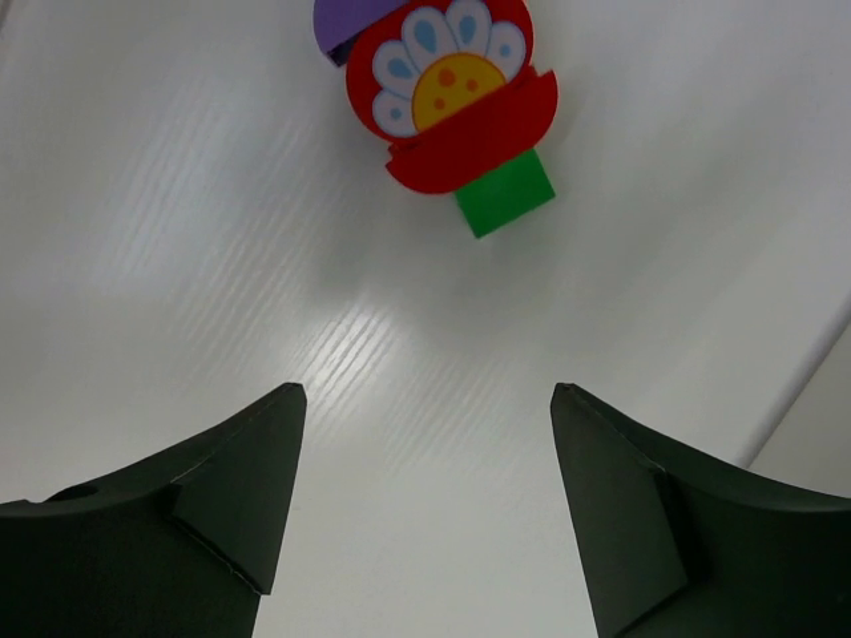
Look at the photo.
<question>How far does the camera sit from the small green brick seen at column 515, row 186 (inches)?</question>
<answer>7.1in</answer>
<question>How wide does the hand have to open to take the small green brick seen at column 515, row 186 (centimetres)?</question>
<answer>1.8cm</answer>
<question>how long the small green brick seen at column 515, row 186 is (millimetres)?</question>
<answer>31mm</answer>
